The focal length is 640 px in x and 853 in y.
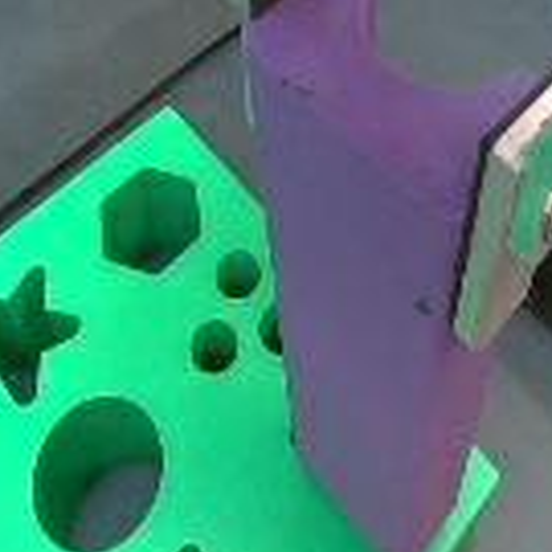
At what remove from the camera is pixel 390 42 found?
1.500 feet

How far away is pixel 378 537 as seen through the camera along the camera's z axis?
224 mm

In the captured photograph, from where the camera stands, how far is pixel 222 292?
32.4 cm

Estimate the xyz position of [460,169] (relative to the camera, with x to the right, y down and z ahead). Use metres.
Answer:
(0.034, -0.015, 0.117)

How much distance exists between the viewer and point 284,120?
0.140m

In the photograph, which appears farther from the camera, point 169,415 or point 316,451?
point 169,415

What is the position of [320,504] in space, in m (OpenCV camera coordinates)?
(0.018, 0.070, 0.255)

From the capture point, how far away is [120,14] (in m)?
0.418

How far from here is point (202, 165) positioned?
0.341 meters

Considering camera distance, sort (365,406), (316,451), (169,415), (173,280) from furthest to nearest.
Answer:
(173,280) → (169,415) → (316,451) → (365,406)

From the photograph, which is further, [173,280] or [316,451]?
[173,280]

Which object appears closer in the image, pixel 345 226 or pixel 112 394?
pixel 345 226

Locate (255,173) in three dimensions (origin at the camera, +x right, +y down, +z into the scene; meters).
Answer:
(-0.012, -0.047, 0.404)

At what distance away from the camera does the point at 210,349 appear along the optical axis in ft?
1.016

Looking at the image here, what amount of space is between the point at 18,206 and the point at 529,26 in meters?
0.361

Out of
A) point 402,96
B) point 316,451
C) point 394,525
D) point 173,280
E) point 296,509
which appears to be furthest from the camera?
point 173,280

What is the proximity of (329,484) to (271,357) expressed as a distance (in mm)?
61

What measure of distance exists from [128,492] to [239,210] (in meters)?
0.116

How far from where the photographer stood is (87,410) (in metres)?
0.286

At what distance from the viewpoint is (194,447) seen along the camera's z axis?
0.269 m

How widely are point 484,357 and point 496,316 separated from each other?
4.1 cm

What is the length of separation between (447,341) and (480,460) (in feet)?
0.460

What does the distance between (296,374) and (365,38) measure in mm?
95
